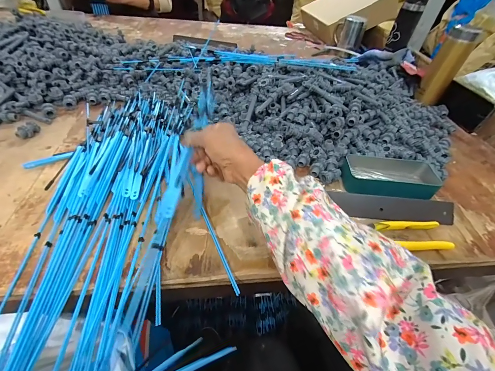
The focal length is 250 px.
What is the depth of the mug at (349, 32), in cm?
91.6
